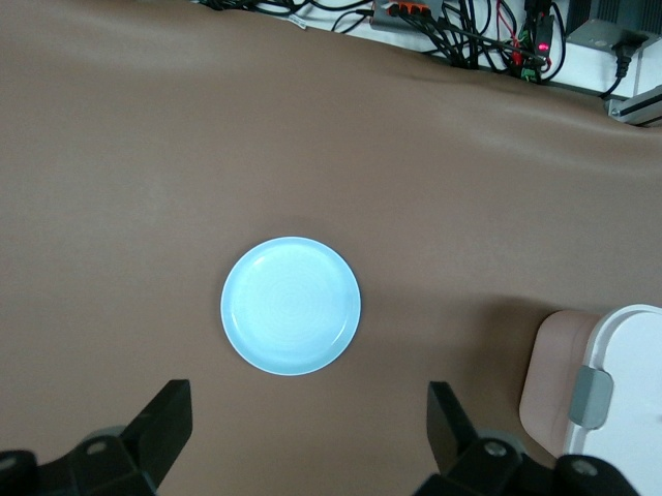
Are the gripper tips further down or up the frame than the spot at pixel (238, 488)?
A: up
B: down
A: up

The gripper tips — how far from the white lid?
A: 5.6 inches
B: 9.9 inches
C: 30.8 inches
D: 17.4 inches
D: 17.4 inches

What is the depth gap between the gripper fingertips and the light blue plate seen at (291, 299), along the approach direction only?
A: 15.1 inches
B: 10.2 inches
A: 15.1 inches

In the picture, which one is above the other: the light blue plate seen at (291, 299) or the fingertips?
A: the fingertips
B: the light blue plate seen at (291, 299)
B: the light blue plate seen at (291, 299)

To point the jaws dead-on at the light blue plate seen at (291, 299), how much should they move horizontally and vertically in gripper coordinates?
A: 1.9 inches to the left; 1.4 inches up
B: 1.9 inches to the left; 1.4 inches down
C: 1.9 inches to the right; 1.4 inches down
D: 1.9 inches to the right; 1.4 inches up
B: 1.9 inches to the left; 1.4 inches down

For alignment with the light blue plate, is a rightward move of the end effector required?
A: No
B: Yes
A: No

